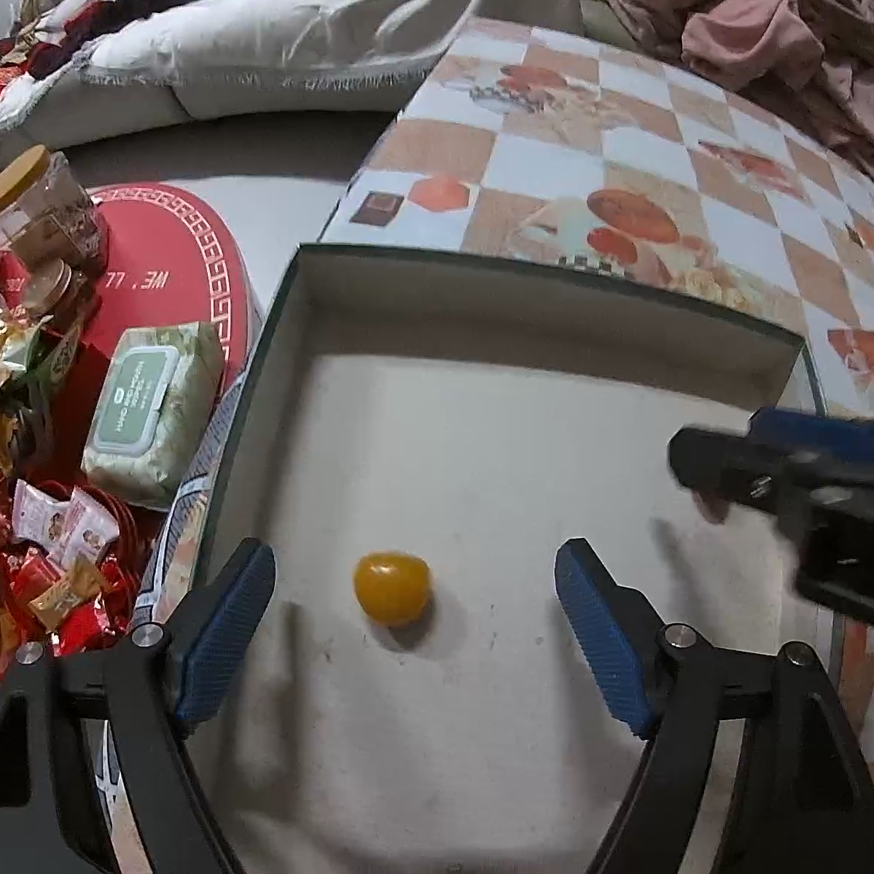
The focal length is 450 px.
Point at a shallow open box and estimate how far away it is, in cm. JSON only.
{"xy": [292, 305], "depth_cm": 14.9}
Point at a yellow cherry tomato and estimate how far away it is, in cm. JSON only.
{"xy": [392, 589], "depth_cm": 11.7}
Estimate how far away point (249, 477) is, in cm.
13.5
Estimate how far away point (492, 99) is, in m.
0.248
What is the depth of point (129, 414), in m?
0.311
